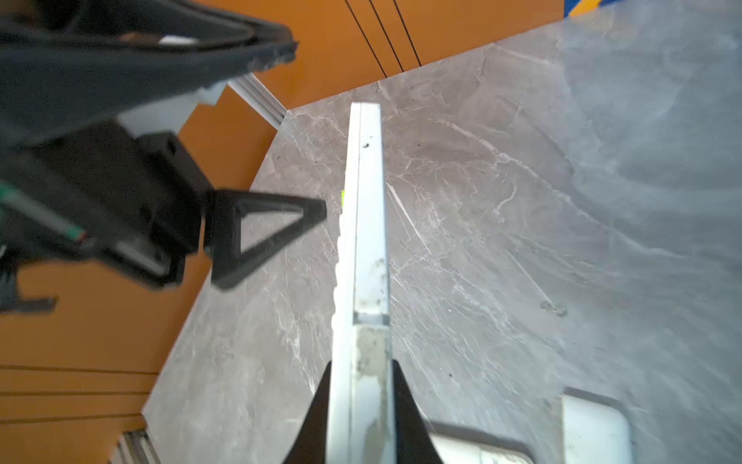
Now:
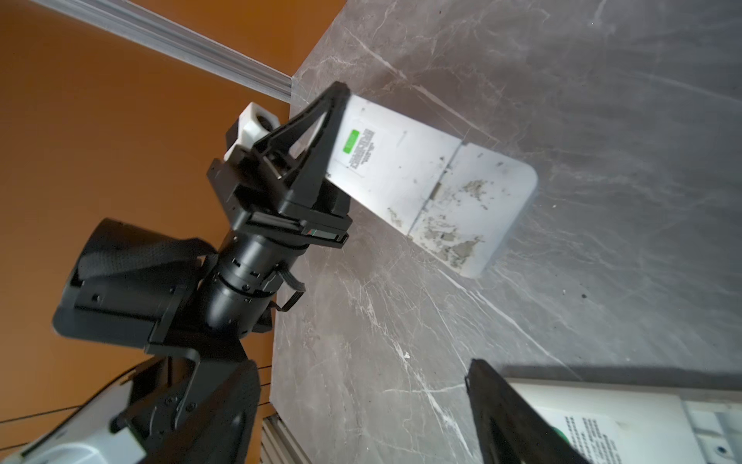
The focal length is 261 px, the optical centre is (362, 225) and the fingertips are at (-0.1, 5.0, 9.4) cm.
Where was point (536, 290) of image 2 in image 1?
[425, 363]
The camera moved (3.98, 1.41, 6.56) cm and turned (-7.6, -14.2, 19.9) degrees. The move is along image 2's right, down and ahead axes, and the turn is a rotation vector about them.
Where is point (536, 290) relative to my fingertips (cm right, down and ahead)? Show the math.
Same point in image 1: (425, 363)
Lens distortion: small
Corrected for the turn = (425, 363) rotated by (7.6, 14.2, -19.9) degrees = (534, 293)
Disparity in y = 293 - 290 = 3 px, too small to triangulate
Depth ≈ 17.8 cm
Right of the camera ≈ 12.0 cm
Down from the camera ≈ 4.2 cm
Offset = (right, down, depth) - fingertips = (12.0, 4.2, 17.8) - (-0.1, 5.0, 9.4) = (12.1, -0.8, 8.4) cm
Would closing now pinch that exact spot? no
